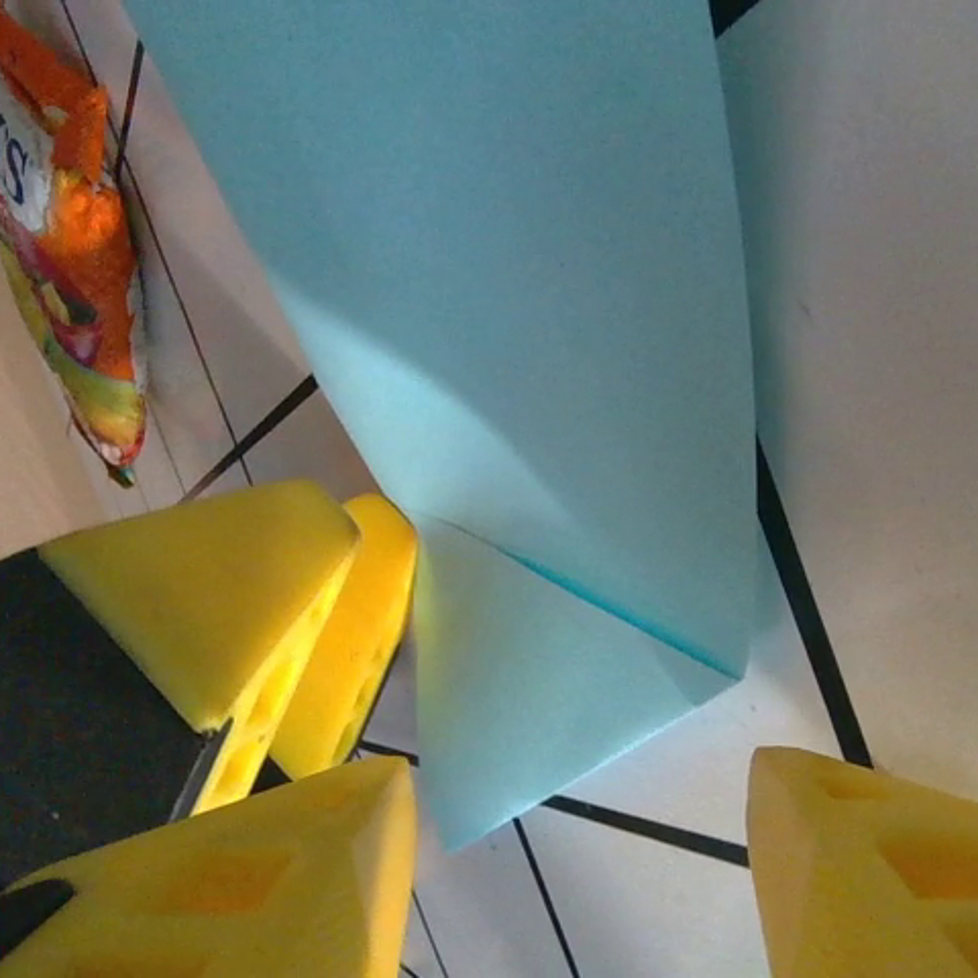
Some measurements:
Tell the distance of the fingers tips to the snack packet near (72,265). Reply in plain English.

Estimated at 0.247m.

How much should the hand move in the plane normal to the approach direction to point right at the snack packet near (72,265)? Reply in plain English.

Move the gripper 0.157m to the left and 0.025m up.

